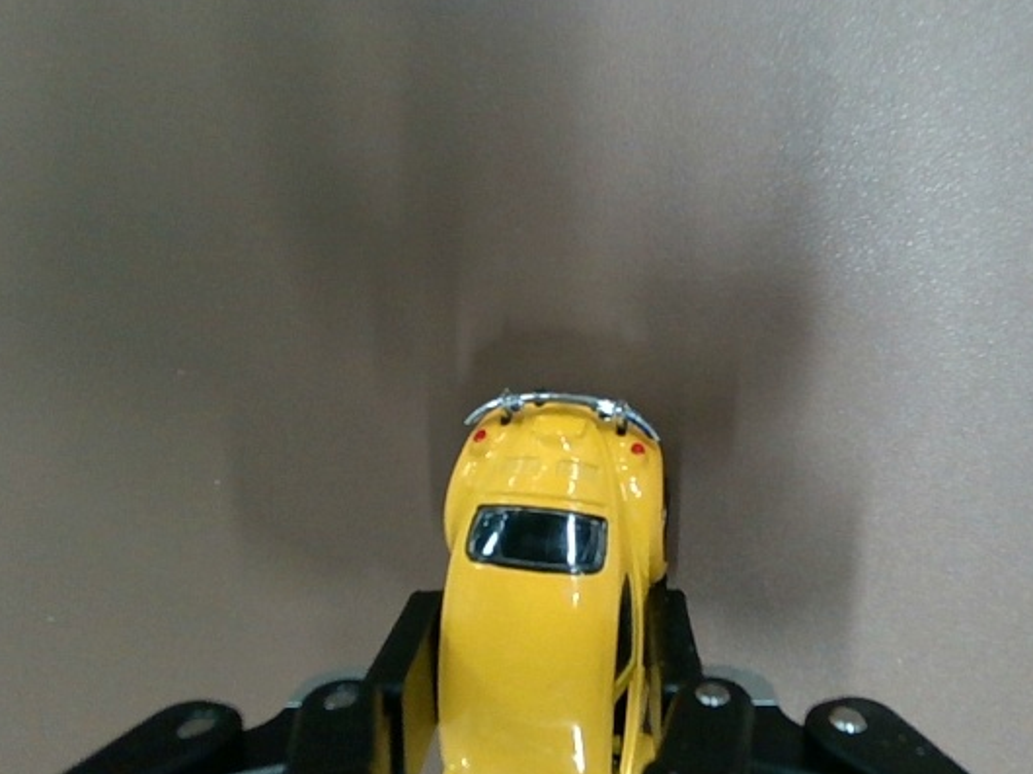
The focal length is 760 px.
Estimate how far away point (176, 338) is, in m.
0.18
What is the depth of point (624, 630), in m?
0.14
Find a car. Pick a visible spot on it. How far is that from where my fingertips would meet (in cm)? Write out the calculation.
Where the fingertips would meet: pixel (545, 631), depth ≈ 16.4 cm
Car: pixel (554, 503), depth ≈ 13.5 cm
Ahead = object depth - fingertip depth = 13.5 - 16.4 = -2.9 cm
Right of the fingertips ≈ 0.4 cm
Down from the fingertips ≈ -3.4 cm
Distance = sqrt(ahead^2 + right^2 + down^2) = sqrt((-2.9)^2 + 0.4^2 + (-3.4)^2) = 4.5 cm
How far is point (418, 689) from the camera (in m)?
0.13
